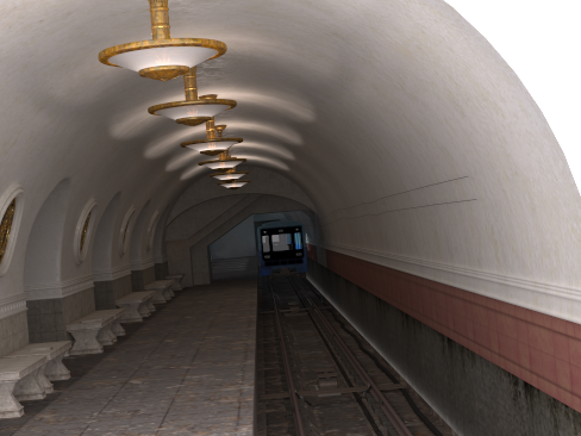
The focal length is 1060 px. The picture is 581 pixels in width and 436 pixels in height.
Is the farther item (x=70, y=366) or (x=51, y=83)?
(x=70, y=366)

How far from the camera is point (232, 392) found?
12013 mm

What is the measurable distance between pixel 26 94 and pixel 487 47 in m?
5.41

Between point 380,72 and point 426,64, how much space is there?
1.60m

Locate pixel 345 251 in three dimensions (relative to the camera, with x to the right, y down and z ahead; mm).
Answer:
(1449, 893, 27886)

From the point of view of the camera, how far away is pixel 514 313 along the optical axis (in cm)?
964

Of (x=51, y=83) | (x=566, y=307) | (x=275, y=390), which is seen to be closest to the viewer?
(x=566, y=307)

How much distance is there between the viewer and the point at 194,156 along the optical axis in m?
27.3

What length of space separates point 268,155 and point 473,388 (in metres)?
17.3

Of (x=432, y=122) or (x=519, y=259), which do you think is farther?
(x=432, y=122)

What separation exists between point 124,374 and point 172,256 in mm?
23239

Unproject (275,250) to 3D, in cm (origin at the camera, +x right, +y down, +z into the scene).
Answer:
(-68, 149, 4807)

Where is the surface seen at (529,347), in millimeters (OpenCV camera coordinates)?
(2055, 1115, 9224)

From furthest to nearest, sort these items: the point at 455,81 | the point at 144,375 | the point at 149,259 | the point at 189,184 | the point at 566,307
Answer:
the point at 189,184 → the point at 149,259 → the point at 144,375 → the point at 455,81 → the point at 566,307

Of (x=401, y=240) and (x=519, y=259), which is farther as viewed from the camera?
(x=401, y=240)

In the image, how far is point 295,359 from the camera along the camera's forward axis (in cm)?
2318

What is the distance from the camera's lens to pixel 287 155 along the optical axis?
87.2 ft

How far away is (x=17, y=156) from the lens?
12299 millimetres

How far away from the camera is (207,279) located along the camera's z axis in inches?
1510

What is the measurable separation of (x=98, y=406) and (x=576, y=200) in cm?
645

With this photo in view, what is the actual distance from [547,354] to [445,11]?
3.03 metres

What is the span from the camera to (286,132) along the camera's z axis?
21.2 m

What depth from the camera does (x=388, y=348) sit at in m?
20.8
